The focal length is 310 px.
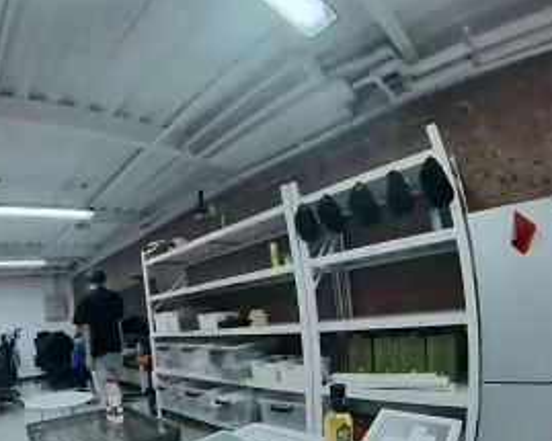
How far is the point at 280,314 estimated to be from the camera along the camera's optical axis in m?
3.052

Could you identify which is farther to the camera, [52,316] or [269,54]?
[52,316]

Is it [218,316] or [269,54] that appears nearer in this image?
[269,54]

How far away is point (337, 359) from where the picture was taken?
98.20 inches

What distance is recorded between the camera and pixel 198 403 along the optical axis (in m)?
2.505

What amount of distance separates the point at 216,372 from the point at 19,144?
2.805 metres

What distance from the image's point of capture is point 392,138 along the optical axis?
2695 millimetres

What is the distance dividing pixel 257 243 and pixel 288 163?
0.836m

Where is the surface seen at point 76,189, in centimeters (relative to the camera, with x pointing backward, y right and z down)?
(-340.4, -237.2, -52.1)

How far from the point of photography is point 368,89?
8.165 ft

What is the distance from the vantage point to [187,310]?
9.928 feet

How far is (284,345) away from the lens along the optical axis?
2.773m

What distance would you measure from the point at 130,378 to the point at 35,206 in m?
3.405

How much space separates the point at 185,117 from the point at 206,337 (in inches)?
82.54

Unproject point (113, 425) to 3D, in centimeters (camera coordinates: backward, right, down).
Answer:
(-111.6, -71.5, 97.5)

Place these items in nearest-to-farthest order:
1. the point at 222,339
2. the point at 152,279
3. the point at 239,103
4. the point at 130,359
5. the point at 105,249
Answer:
the point at 239,103, the point at 222,339, the point at 152,279, the point at 130,359, the point at 105,249

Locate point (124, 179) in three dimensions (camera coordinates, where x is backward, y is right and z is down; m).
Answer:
(-3.545, -1.759, -0.580)

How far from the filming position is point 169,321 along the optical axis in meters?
2.993

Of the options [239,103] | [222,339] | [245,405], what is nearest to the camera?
[245,405]

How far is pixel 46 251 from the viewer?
437.8 cm

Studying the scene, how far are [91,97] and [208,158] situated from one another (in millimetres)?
1189

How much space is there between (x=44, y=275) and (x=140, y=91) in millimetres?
4233

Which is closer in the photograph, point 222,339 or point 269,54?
point 269,54
